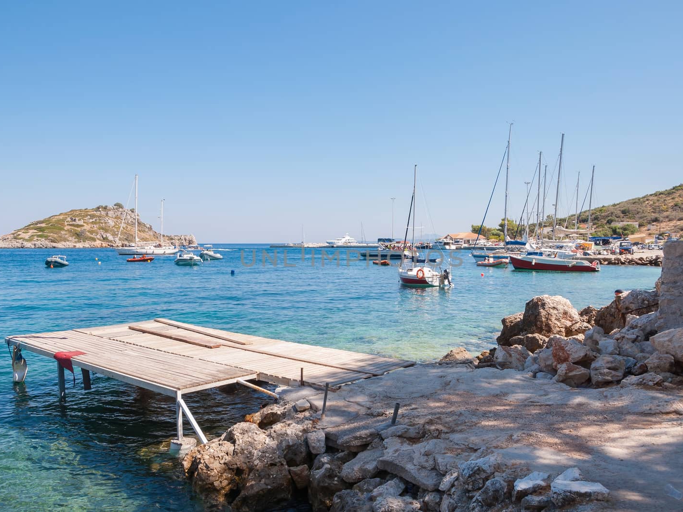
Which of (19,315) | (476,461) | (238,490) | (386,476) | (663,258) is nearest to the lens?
(476,461)

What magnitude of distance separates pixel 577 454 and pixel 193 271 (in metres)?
58.7

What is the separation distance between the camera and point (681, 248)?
26.7 feet

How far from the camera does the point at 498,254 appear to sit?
244 feet

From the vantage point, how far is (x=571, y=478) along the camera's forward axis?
4.19m

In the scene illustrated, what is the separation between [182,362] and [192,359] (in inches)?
11.8

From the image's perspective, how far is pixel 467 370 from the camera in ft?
29.5

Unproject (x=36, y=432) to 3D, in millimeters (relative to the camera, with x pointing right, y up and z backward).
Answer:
(-5831, -3392, -9562)

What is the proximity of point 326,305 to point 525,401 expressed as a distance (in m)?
22.2

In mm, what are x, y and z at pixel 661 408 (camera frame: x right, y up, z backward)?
(3852, -1841, -5879)

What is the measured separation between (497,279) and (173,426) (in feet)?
133

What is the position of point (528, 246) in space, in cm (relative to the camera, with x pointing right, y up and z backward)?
(2153, 108, -5636)

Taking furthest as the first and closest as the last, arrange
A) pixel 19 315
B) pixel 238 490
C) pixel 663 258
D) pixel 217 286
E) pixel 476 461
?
pixel 217 286 → pixel 19 315 → pixel 663 258 → pixel 238 490 → pixel 476 461

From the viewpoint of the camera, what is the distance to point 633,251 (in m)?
69.9

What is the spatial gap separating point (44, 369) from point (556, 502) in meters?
14.6

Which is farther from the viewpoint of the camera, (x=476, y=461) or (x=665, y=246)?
(x=665, y=246)

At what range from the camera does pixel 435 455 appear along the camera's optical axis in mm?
5474

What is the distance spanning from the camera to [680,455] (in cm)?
480

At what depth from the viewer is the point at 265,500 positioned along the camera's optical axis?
649 cm

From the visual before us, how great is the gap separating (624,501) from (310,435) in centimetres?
389

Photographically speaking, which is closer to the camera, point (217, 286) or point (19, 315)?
point (19, 315)

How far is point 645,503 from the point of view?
157 inches
